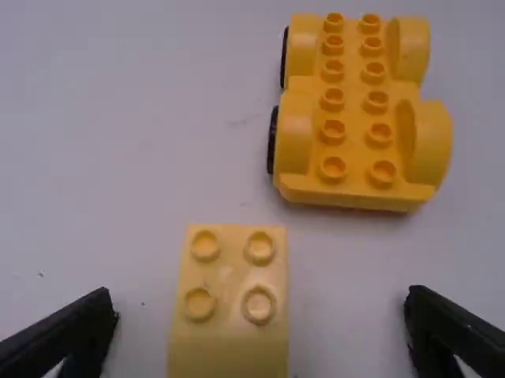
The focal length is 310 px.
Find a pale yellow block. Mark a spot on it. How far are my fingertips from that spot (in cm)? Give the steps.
Where the fingertips would meet: at (260, 303), depth: about 9.5 cm
Pale yellow block: at (230, 350), depth: about 7.4 cm
Ahead = object depth - fingertip depth = 7.4 - 9.5 = -2.1 cm
Right of the fingertips: about -0.8 cm
Down from the fingertips: about 0.4 cm
Straight-line distance = sqrt(ahead^2 + right^2 + down^2) = sqrt((-2.1)^2 + (-0.8)^2 + 0.4^2) = 2.3 cm
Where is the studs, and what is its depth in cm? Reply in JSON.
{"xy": [259, 305], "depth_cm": 7.8}
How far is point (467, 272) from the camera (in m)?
0.107
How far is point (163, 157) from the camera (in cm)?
13.6
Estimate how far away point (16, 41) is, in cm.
18.0
